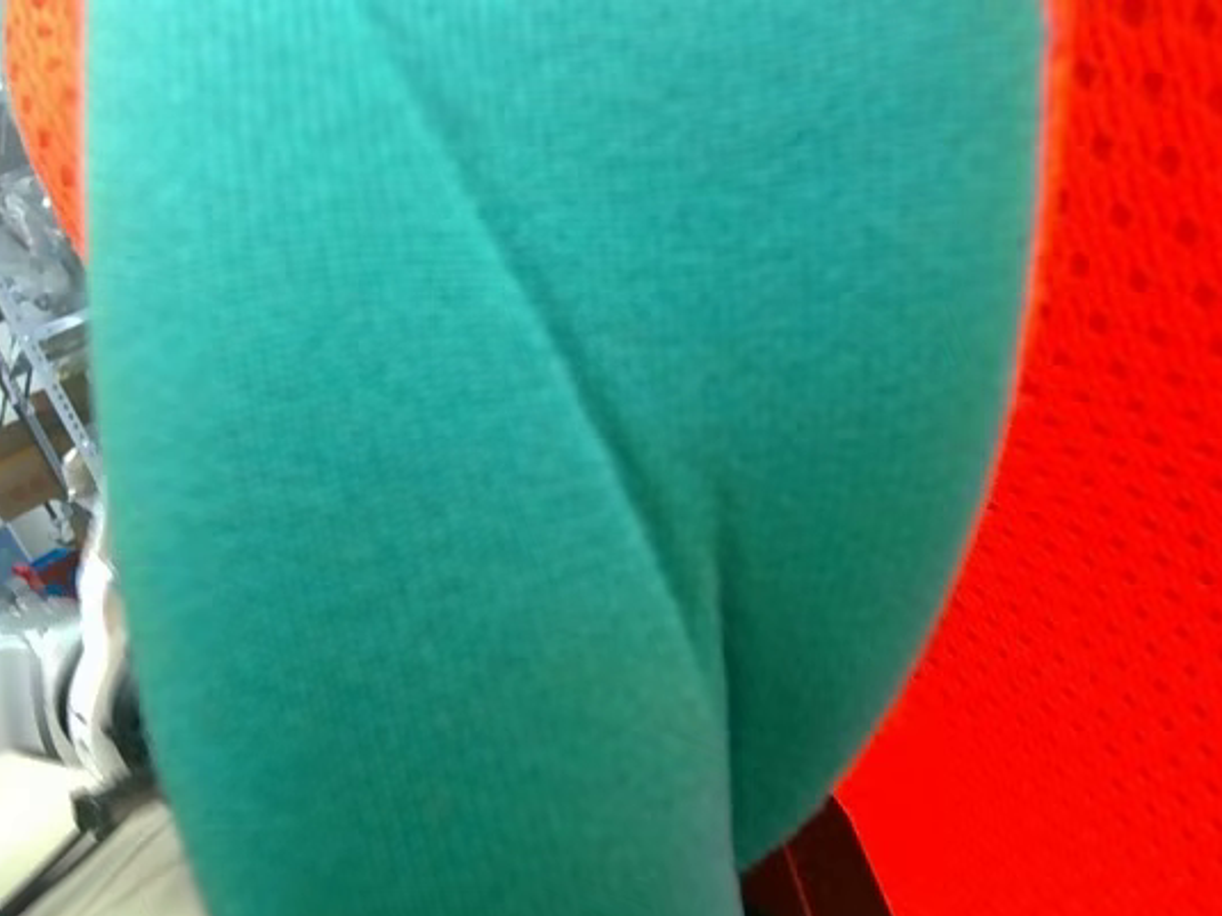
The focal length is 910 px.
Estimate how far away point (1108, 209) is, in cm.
10.9
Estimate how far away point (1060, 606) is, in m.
0.129
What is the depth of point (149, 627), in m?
0.056
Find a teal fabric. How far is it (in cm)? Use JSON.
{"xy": [553, 348], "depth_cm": 5.3}
